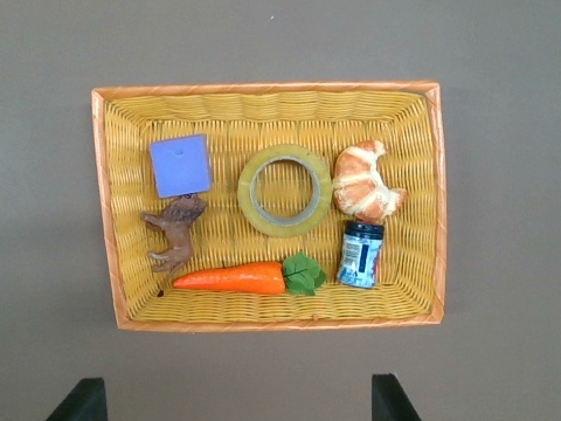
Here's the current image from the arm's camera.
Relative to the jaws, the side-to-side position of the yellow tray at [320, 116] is 7.7 cm to the right.
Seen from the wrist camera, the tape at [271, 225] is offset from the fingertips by 1.6 cm to the right.
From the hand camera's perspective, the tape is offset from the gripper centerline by 0.6 cm up.
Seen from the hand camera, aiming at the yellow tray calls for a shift up.
